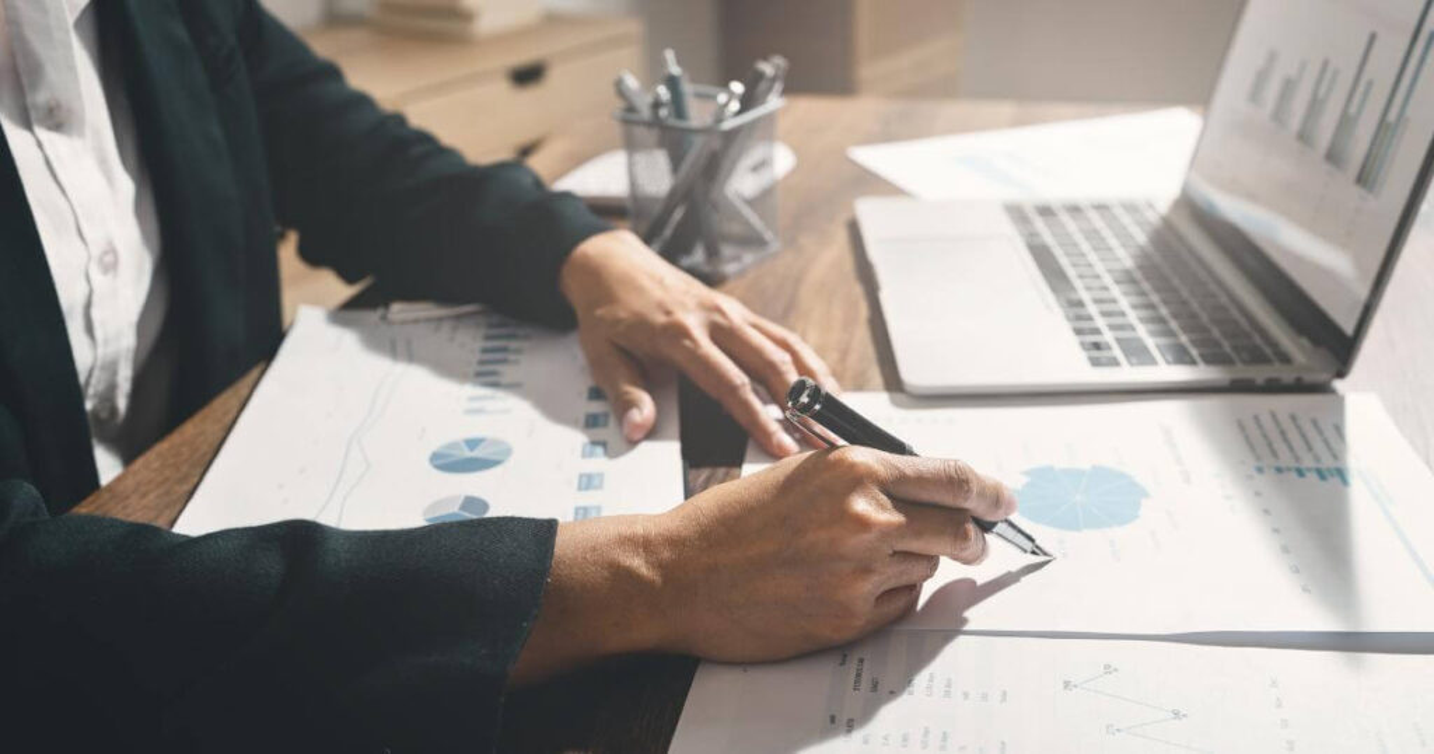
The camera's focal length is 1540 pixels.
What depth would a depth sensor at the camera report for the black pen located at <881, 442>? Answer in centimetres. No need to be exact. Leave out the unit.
64
